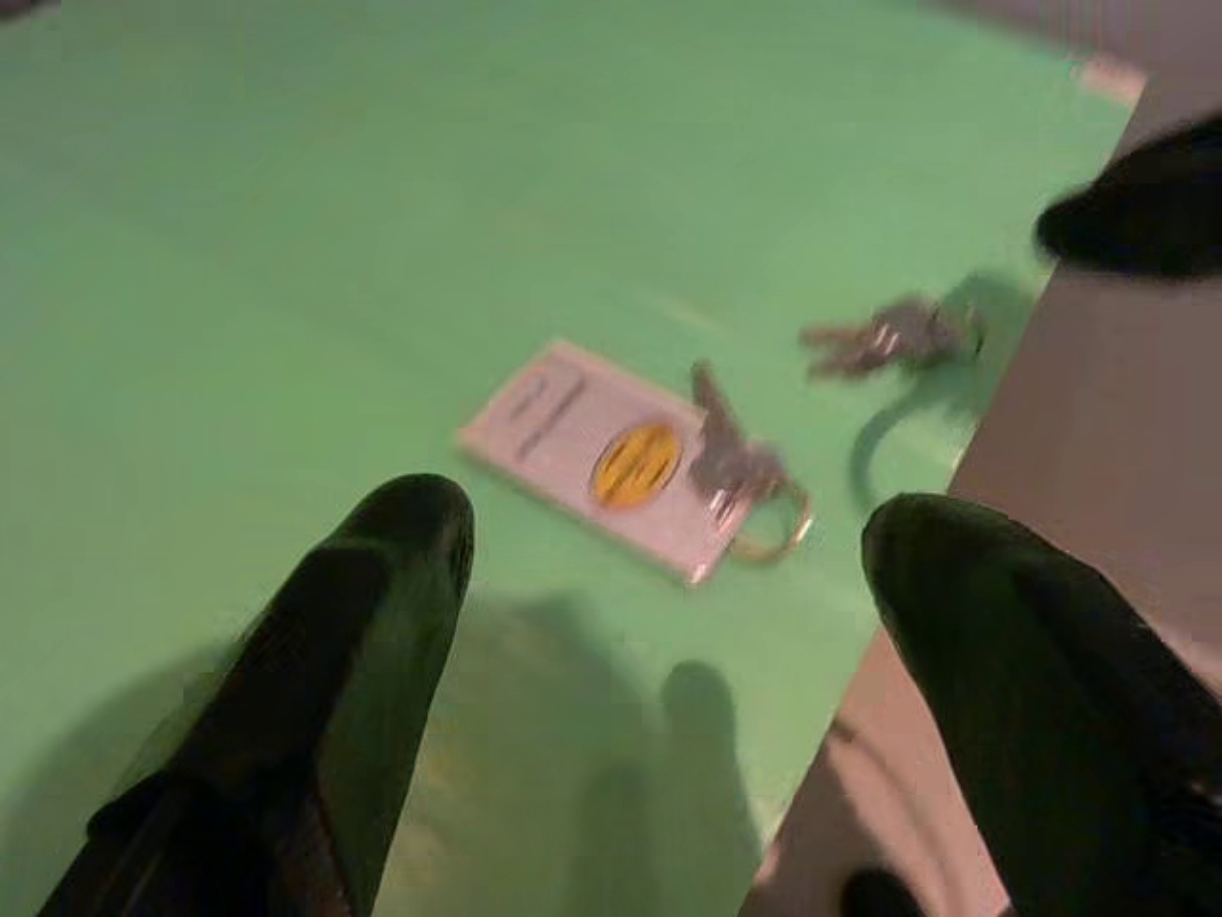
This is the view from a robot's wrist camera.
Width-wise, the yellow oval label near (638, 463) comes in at 20 mm.
